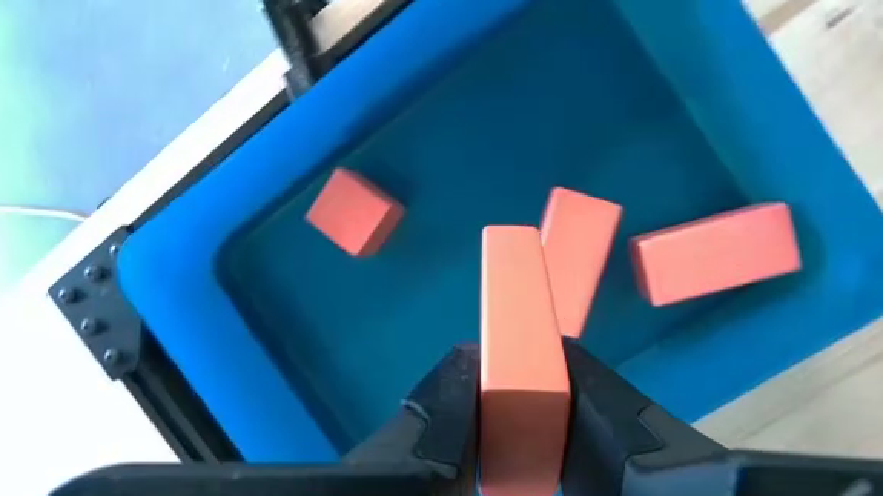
Using column numbers that increase to the right, is the column of the orange-red bar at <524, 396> the smaller number compared with the orange-red block at <705, 255>?

yes

Is it true that the orange-red block at <705, 255> is closer to the camera than the orange-red bar?

no

If the camera panned right, would the orange-red block at <705, 255>'s distance from the centre of the view grow?

no

If you crop this photo from the top edge downward, is the orange-red block at <705, 255> the last of the two to be cut away, compared with the orange-red bar?

no

Taking image rows numbered from the top, is the row of the orange-red bar minus the row of the orange-red block at <705, 255> positive or negative?

positive

